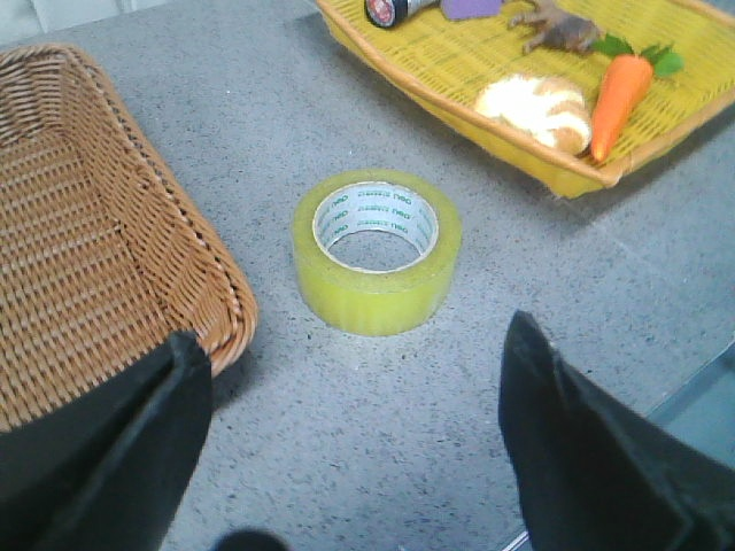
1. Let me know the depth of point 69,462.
about 2.7in
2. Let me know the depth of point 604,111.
about 18.0in
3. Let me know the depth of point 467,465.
about 12.3in
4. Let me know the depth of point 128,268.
about 15.0in
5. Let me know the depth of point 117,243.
about 15.5in
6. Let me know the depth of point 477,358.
about 14.0in
